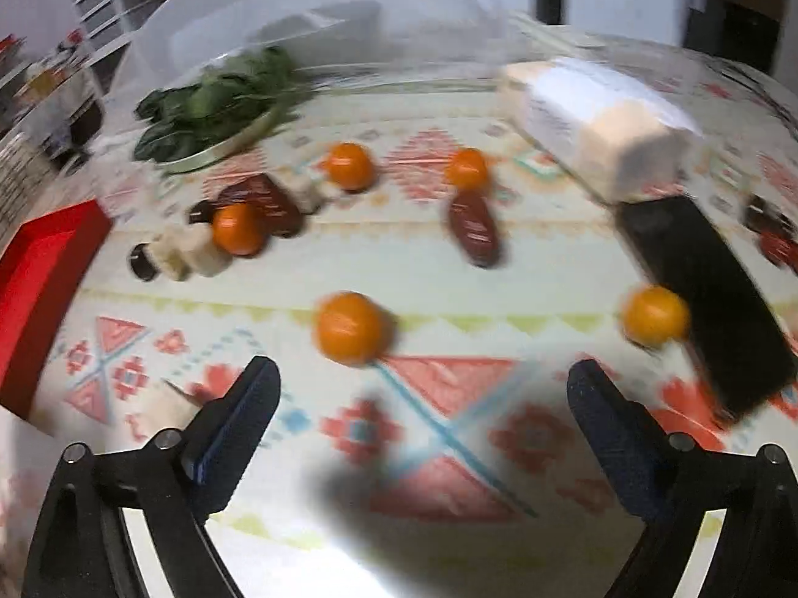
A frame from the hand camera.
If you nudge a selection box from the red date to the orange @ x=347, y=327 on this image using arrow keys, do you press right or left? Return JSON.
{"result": "left"}
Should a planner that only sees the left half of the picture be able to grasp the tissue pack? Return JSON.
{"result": "no"}
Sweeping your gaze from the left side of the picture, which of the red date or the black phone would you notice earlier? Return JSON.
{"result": "the red date"}
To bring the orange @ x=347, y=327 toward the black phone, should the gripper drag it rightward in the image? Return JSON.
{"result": "yes"}
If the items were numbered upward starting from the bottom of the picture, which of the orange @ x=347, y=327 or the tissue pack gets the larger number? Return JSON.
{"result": "the tissue pack"}
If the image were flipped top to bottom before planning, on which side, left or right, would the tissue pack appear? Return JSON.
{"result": "right"}
